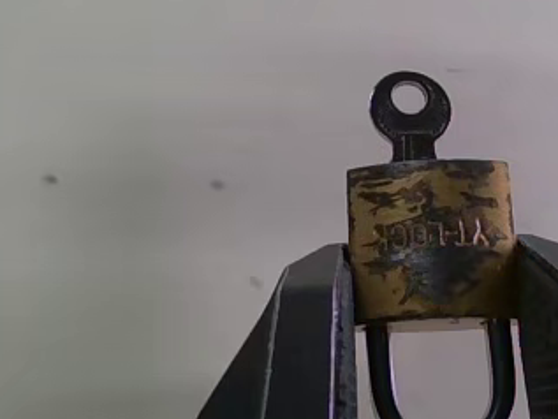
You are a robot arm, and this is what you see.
**What is the distance between the camera and the spot at pixel [323, 256] in cm?**
9.8 cm.

**Which sits in front relative to the camera, the spot at pixel [435, 88] or the spot at pixel [43, 175]?**
The spot at pixel [435, 88].

**Tell me how far into the scene the spot at pixel [449, 254] sits, measured from the camera. [cm]**
9.2 cm.

**depth from camera for the spot at pixel [444, 220]
[cm]**
9.3 cm.

**In three-dimensional space, how far apart are the spot at pixel [500, 252] and the spot at pixel [521, 293] in cm?**
0.6 cm.

**Give me the depth of the spot at pixel [521, 293]. [cm]**
9.0 cm.

**What is the distance between the spot at pixel [323, 256] and the spot at pixel [444, 220], measured point to point in cm?**
1.8 cm.

